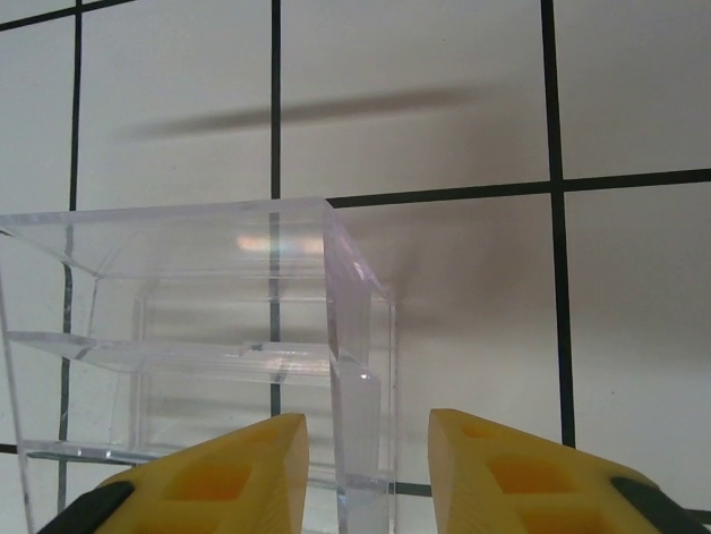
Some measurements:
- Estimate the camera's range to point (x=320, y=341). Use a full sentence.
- Point (x=320, y=341) lies at roughly 6.4 inches from the camera.
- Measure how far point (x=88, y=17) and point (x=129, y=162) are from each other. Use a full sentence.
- The estimated distance from point (x=129, y=162) to point (x=88, y=17) is 2.9 inches.
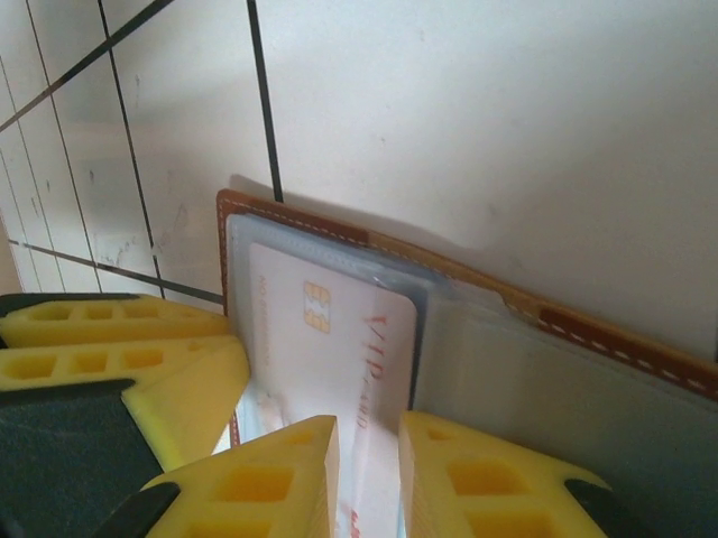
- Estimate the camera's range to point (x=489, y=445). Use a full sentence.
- Point (x=489, y=445) lies at roughly 2.9 inches from the camera.
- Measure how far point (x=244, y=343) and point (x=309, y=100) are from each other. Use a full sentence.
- The estimated distance from point (x=309, y=100) to point (x=244, y=343) is 2.9 inches.
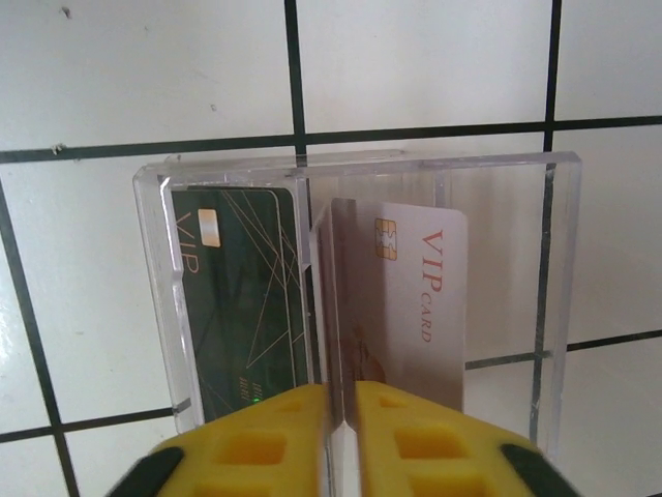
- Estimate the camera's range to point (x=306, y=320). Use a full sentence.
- Point (x=306, y=320) lies at roughly 4.2 inches from the camera.
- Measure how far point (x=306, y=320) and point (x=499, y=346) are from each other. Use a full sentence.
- The estimated distance from point (x=499, y=346) to point (x=306, y=320) is 4.4 inches.
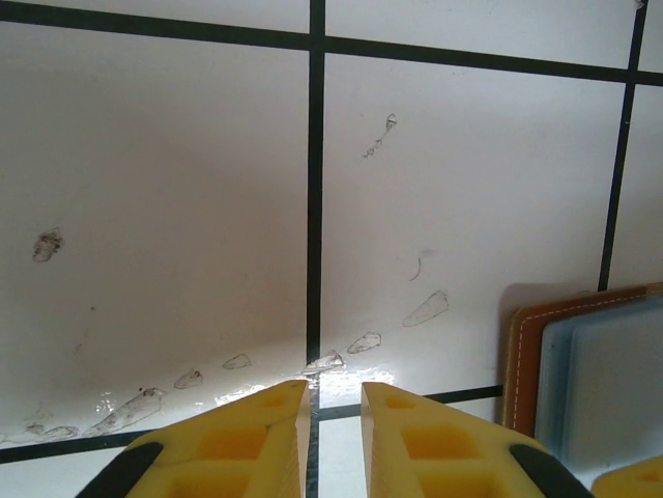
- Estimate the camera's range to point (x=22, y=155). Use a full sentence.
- Point (x=22, y=155) lies at roughly 3.5 inches from the camera.
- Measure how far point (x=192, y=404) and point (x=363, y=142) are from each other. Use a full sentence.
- The estimated distance from point (x=363, y=142) to point (x=192, y=404) is 3.2 inches.
